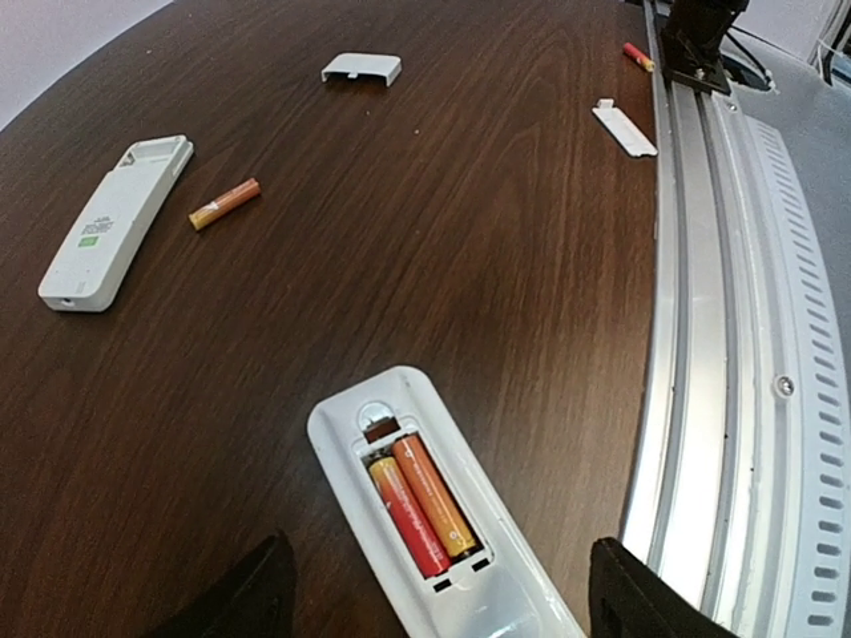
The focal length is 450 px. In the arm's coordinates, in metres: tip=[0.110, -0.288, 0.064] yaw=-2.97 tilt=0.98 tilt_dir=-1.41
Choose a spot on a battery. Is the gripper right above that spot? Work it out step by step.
Battery: pixel (432, 561)
Going straight down, the gripper lands at: (440, 568)
Gap right in the picture ≈ -0.003 m
Gap up in the picture ≈ 0.002 m
Picture right, in the arm's axes = (cos(yaw), sin(yaw)) = (cos(-2.97), sin(-2.97)) = (-0.985, -0.171)
Picture up, in the arm's axes = (-sin(yaw), cos(yaw)) = (0.171, -0.985)
Move = gap right × picture right + gap up × picture up = -0.003 × (-0.985, -0.171) + 0.002 × (0.171, -0.985) = (0.003, -0.001) m
New position = tip + move = (0.110, -0.288) + (0.003, -0.001) = (0.113, -0.289) m
Length of the move = √(0.003² + (-0.001)²) = 0.003 m
Lined up (within 0.02 m)? 0.003 < 0.02, so yes
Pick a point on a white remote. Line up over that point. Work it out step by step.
White remote: pixel (87, 271)
Going straight down, the gripper lands at: (440, 568)
Gap right in the picture ≈ -0.188 m
Gap up in the picture ≈ 0.120 m
Picture right, in the arm's axes = (cos(yaw), sin(yaw)) = (cos(-2.97), sin(-2.97)) = (-0.985, -0.171)
Picture up, in the arm's axes = (-sin(yaw), cos(yaw)) = (0.171, -0.985)
Move = gap right × picture right + gap up × picture up = -0.188 × (-0.985, -0.171) + 0.120 × (0.171, -0.985) = (0.206, -0.086) m
New position = tip + move = (0.110, -0.288) + (0.206, -0.086) = (0.316, -0.374) m
Length of the move = √(0.206² + (-0.086)²) = 0.223 m
Lined up before the move (within 0.02 m)? 0.223 ≥ 0.02, so no
